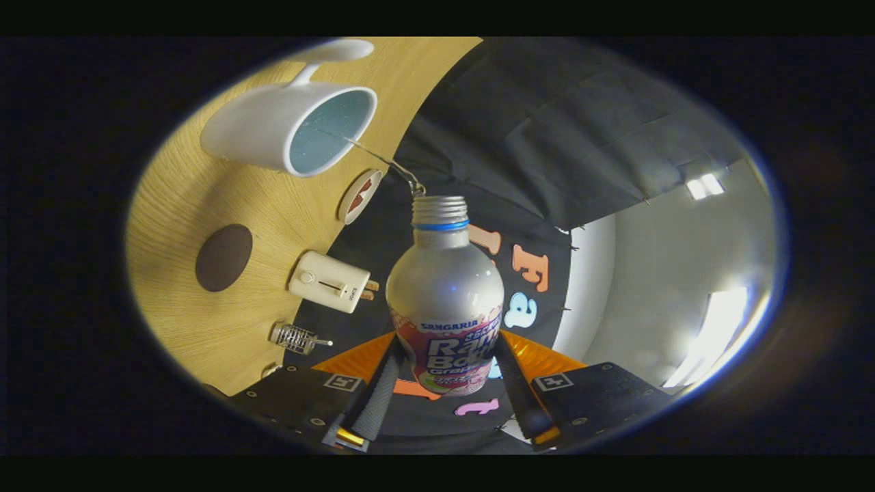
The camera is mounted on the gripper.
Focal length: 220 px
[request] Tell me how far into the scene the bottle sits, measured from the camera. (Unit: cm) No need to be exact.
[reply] Roughly 10cm.
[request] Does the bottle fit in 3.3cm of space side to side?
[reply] Nope.
